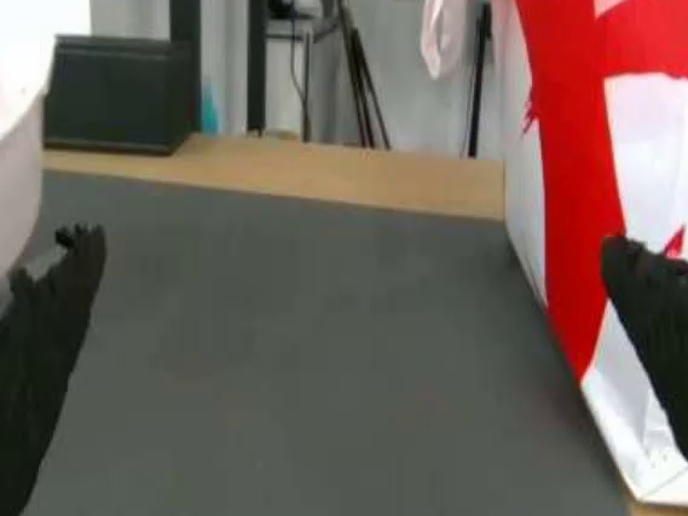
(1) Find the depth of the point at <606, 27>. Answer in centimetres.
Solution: Around 24.1 cm.
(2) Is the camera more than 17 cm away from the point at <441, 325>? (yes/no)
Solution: Yes.
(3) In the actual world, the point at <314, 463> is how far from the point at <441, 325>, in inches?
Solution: Around 5.5 in.
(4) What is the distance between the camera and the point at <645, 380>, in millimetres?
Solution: Around 239 mm.
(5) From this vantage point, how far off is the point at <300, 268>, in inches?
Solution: Around 17.5 in.
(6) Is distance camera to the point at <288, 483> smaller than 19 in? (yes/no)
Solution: Yes.
